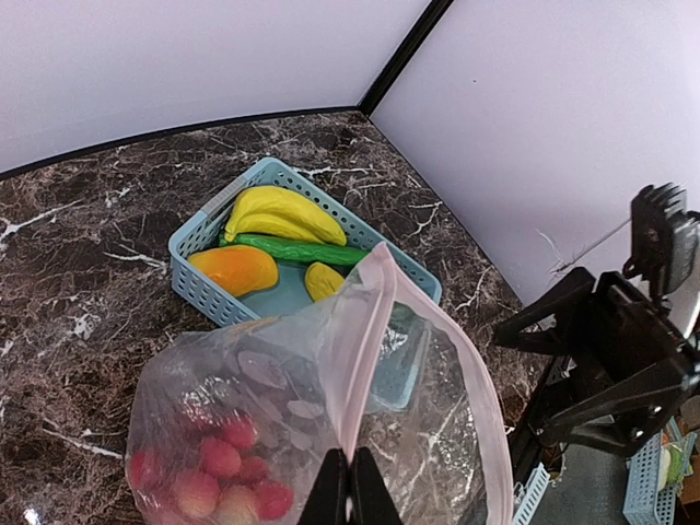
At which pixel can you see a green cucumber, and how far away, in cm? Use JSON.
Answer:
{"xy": [295, 249], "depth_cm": 46.6}

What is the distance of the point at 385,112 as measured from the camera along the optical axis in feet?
2.92

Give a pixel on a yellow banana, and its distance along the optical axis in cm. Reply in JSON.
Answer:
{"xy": [284, 213], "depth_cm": 47.6}

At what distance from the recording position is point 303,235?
19.55 inches

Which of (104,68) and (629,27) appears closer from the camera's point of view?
(104,68)

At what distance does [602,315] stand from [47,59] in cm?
60.0

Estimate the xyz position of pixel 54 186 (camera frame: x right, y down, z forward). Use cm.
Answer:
(-37.4, -10.1, 38.4)

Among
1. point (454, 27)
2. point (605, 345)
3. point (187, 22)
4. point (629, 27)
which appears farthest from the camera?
point (454, 27)

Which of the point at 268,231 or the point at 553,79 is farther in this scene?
the point at 553,79

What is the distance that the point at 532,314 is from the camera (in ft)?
0.69

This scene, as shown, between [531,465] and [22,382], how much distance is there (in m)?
0.71

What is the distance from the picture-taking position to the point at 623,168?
56.3cm

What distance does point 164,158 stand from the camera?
49.6 centimetres

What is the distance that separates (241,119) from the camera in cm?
62.2

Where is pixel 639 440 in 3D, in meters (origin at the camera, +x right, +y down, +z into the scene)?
(0.169, 0.099, 0.148)

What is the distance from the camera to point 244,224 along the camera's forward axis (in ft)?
1.49

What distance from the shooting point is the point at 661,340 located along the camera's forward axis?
0.15 m

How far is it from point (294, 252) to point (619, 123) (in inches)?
25.26

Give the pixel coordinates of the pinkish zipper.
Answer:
(372, 328)

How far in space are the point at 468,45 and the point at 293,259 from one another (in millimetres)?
615
